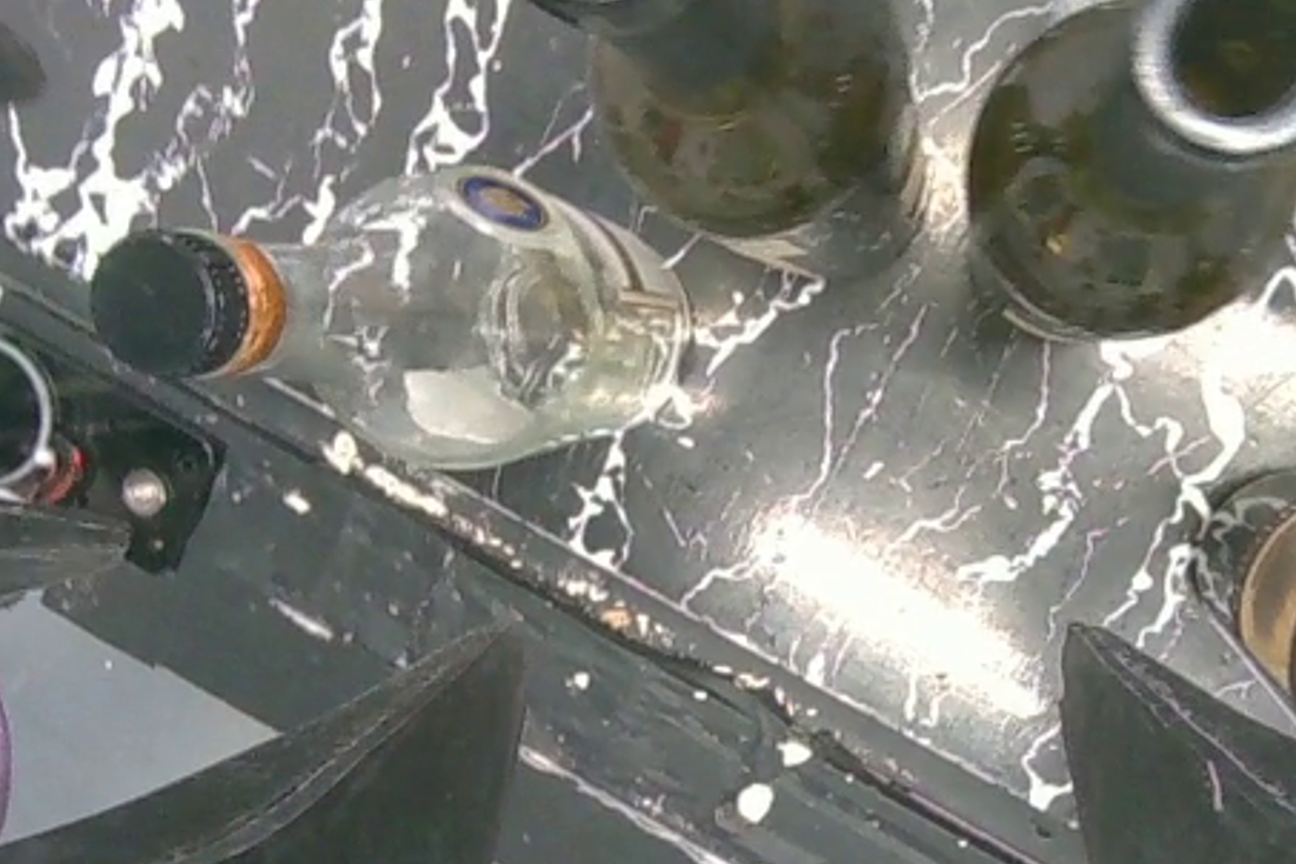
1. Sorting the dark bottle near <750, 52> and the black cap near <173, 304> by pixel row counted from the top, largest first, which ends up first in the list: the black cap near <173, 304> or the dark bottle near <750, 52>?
The black cap.
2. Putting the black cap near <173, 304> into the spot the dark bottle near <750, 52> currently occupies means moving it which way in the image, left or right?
Right.
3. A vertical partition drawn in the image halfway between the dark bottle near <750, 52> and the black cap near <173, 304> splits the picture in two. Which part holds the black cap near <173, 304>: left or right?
Left.
